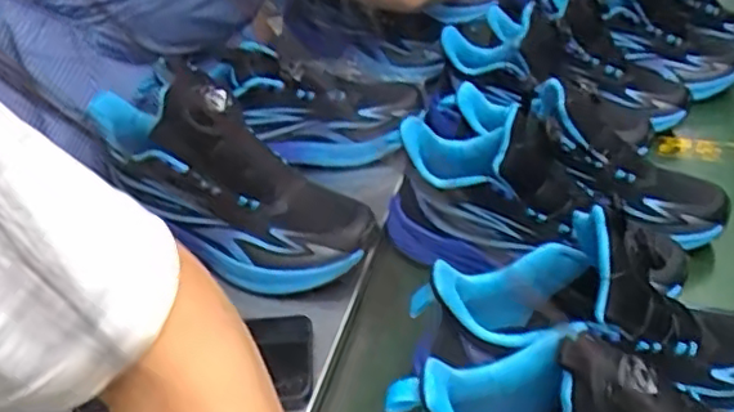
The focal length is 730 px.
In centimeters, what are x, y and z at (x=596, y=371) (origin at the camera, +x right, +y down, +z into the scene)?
(11.6, 8.4, 36.8)

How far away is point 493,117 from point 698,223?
0.630 feet

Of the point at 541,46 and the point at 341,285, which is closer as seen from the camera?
the point at 341,285

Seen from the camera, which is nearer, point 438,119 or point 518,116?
point 518,116

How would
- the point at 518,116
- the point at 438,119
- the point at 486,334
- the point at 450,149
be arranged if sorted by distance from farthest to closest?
the point at 438,119 > the point at 450,149 > the point at 518,116 > the point at 486,334

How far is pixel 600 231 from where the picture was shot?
431mm

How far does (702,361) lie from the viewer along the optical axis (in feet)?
1.553

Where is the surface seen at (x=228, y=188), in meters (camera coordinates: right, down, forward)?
(-0.109, -0.014, 0.576)

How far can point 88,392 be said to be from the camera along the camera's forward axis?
27.5cm

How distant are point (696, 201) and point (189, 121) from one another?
1.376 ft

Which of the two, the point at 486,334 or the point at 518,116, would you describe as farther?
the point at 518,116

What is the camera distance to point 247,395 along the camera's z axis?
0.919ft

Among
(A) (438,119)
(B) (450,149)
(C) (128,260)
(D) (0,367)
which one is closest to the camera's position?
(D) (0,367)

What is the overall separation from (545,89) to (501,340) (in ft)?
0.910

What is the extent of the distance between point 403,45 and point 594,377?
20.62 inches

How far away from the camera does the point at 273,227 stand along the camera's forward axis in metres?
0.576

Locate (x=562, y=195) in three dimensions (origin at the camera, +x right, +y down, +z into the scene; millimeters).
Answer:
(150, -8, 562)

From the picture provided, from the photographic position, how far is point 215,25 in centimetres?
69.6

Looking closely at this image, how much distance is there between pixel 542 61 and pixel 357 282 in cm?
32.7

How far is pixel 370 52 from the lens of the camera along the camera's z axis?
33.02 inches

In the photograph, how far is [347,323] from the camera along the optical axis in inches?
22.63

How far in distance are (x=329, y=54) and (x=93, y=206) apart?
0.615 metres

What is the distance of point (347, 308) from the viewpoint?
58.0cm
